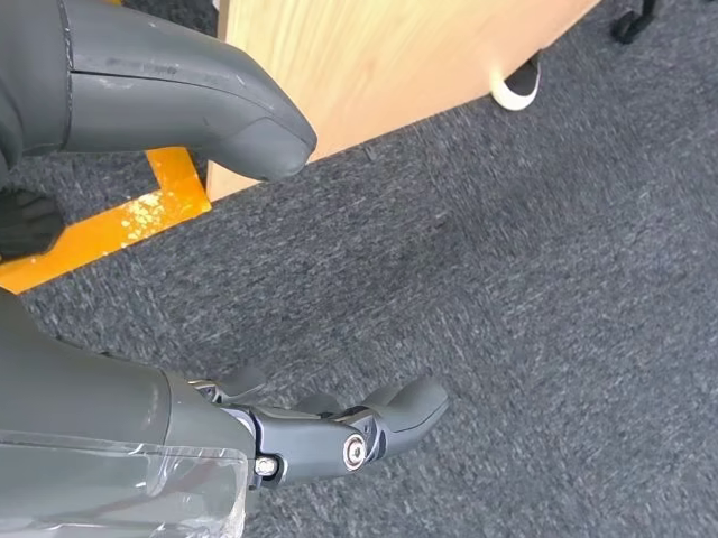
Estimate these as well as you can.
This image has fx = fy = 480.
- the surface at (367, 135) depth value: 78.0 centimetres
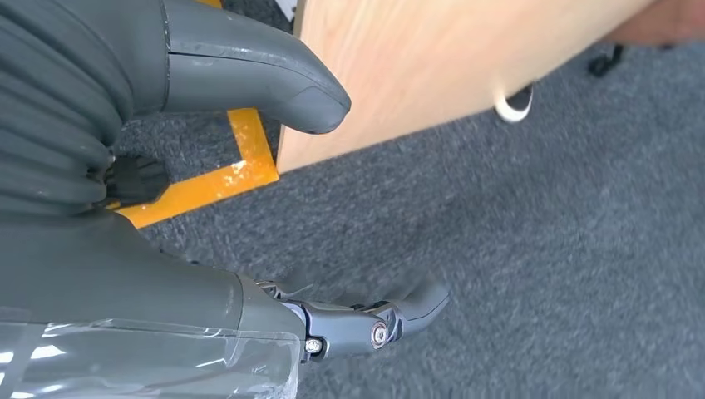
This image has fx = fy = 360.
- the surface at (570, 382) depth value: 77.7 centimetres
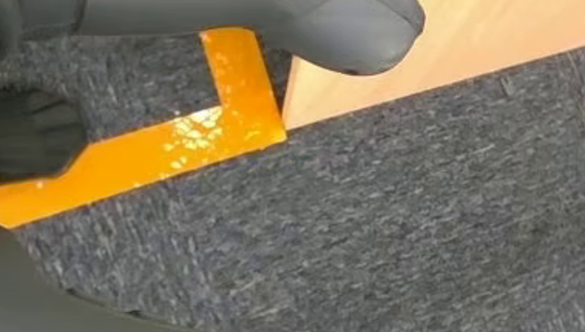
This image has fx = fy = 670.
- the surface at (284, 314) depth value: 73.1 centimetres
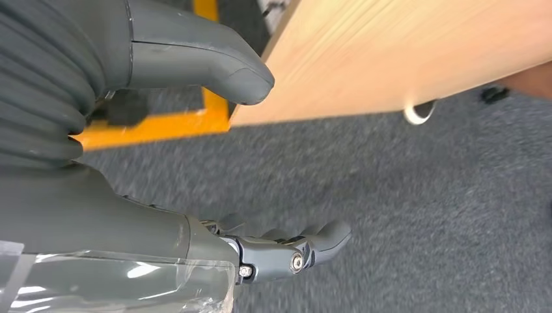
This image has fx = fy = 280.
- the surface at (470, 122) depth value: 92.3 centimetres
